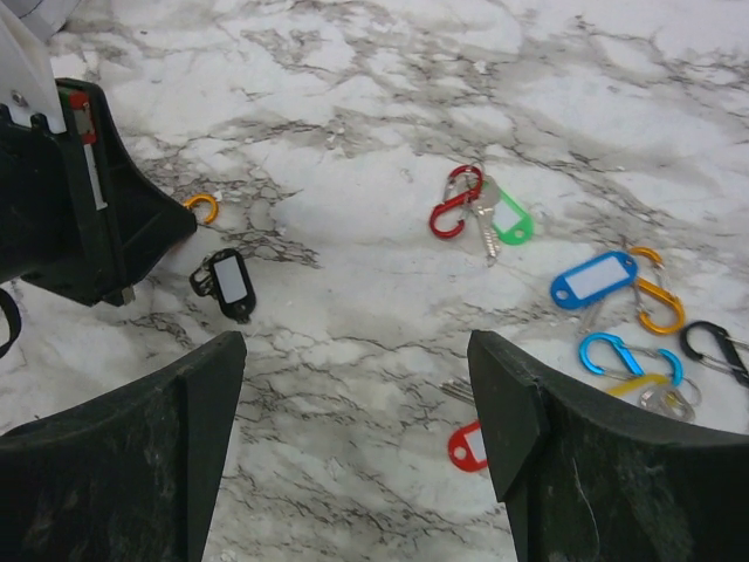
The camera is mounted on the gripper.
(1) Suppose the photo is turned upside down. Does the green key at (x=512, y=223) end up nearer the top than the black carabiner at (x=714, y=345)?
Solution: no
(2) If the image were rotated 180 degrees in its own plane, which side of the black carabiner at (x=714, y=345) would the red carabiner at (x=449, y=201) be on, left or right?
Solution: right
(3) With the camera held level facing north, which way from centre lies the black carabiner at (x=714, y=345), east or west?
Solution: east
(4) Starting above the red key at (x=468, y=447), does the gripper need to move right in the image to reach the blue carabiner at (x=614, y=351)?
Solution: yes
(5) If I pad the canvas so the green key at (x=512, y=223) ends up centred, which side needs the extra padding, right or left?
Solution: right
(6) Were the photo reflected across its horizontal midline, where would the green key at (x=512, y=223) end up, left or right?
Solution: right
